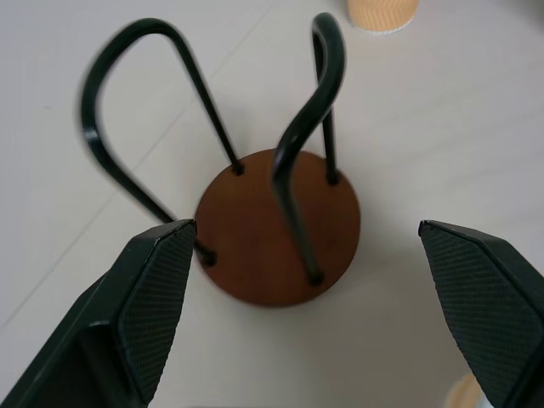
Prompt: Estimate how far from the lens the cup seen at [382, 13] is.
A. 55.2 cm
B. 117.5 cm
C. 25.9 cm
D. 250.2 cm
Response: C

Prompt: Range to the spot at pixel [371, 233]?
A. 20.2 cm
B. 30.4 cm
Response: A

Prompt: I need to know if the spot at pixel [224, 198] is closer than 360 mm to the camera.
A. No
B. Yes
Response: B

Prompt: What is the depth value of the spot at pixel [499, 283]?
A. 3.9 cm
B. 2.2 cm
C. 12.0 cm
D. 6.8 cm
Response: D

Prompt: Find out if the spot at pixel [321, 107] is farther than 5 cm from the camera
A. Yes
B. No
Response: A

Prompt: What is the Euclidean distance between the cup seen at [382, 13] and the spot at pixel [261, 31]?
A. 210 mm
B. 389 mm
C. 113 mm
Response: C

